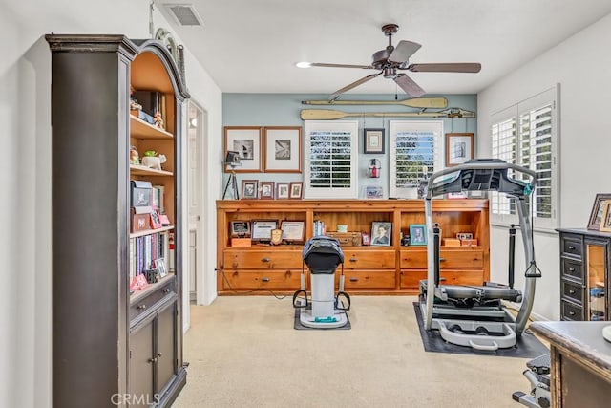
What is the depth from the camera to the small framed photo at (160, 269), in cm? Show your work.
Edges: (158, 258), (163, 277)
Real span across the line of sight: about 12.5 cm
Apparent span = sqrt((163 - 158)^2 + (277 - 258)^2) = 20 px
Focal length: about 390 px
Distance = focal length * real span / apparent span = 390 * 12.5 / 20 = 243.8 cm
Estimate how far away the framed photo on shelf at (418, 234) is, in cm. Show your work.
Edges: (417, 223), (417, 245)
Real span across the line of sight: about 30.8 cm
Apparent span = 245 - 223 = 22 px
Distance = focal length * real span / apparent span = 390 * 30.8 / 22 = 546.0 cm
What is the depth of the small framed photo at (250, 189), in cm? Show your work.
Edges: (249, 179), (249, 198)
Real span across the line of sight: about 27.8 cm
Apparent span = 198 - 179 = 19 px
Distance = focal length * real span / apparent span = 390 * 27.8 / 19 = 570.6 cm
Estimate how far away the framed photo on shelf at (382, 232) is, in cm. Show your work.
Edges: (381, 221), (381, 246)
Real span across the line of sight: about 35.2 cm
Apparent span = 246 - 221 = 25 px
Distance = focal length * real span / apparent span = 390 * 35.2 / 25 = 549.1 cm
